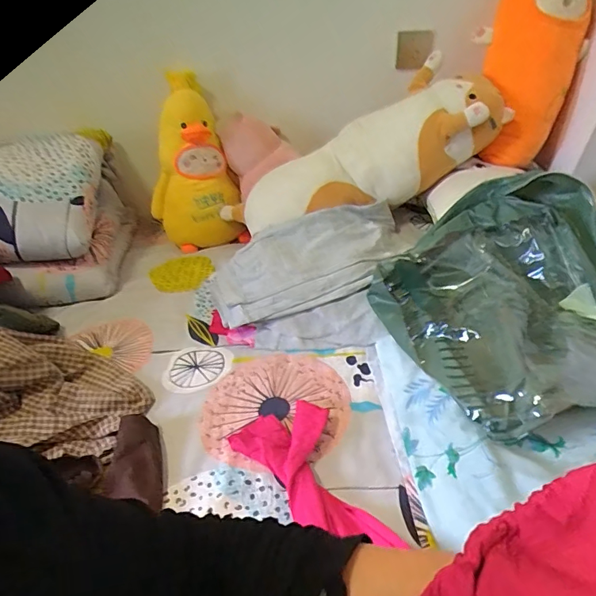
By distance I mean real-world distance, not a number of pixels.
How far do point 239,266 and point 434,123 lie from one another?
0.545 metres

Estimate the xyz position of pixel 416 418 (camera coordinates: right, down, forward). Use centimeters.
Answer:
(19.2, 19.6, 75.5)

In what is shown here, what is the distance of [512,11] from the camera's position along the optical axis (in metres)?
1.112

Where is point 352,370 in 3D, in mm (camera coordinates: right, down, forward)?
(106, 141, 908)

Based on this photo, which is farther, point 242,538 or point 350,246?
point 350,246

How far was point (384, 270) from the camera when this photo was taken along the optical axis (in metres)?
0.897

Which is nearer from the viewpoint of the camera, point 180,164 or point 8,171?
point 8,171

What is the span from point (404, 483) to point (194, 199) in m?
0.859

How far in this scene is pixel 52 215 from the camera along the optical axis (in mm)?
1031

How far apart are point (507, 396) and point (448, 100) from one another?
29.03 inches

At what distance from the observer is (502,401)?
2.131 feet

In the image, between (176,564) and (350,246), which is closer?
(176,564)

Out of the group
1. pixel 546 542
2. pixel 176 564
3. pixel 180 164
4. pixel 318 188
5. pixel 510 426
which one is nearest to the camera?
pixel 546 542

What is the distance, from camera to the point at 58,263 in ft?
3.482

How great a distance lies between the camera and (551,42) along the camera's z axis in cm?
111.2

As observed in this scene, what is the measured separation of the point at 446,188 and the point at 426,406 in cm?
61.8

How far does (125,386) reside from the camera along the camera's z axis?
870mm

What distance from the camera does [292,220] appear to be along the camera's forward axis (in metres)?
1.096

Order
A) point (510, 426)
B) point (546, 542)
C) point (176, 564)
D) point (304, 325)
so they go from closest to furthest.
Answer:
point (546, 542)
point (176, 564)
point (510, 426)
point (304, 325)

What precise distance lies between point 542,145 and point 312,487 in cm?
99.5

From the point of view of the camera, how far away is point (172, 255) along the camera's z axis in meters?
1.274

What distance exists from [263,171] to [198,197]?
0.186 metres

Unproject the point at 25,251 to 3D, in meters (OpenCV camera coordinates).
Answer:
(-0.608, -0.103, 1.033)
